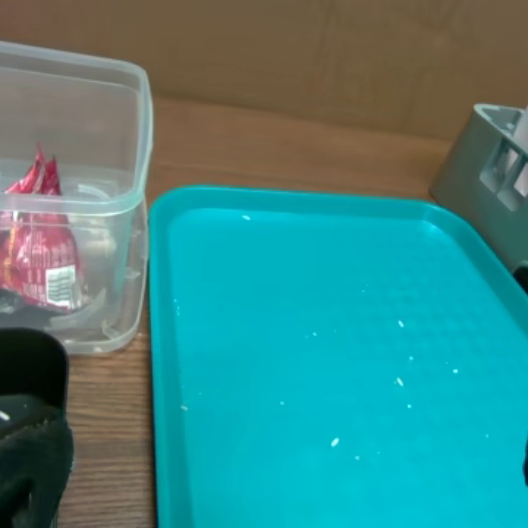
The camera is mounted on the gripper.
How far would the fingers have to move in a straight line to touch the red wrapper at (x=21, y=269) (centimetres)? Reply in plain English.
=> It measures 20.1 cm.
